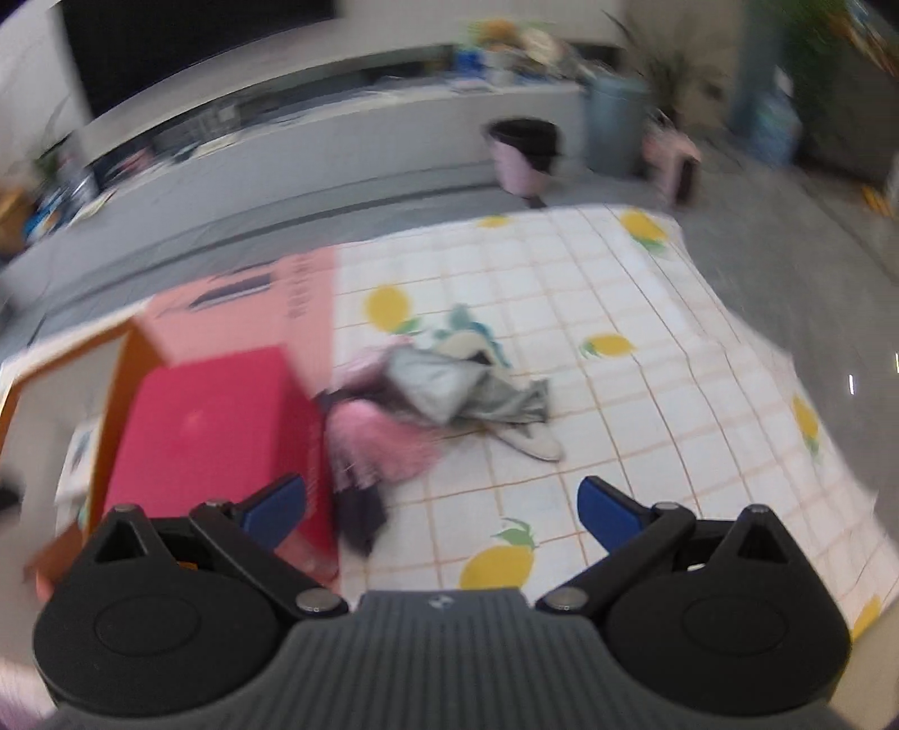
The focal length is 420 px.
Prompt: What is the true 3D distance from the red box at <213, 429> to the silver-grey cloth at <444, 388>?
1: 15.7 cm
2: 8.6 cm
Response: 1

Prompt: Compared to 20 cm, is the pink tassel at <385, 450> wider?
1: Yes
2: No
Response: 2

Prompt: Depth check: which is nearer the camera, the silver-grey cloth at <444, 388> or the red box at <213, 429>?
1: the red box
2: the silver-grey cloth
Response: 1

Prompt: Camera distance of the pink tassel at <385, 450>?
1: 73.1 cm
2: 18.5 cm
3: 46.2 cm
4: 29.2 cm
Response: 4

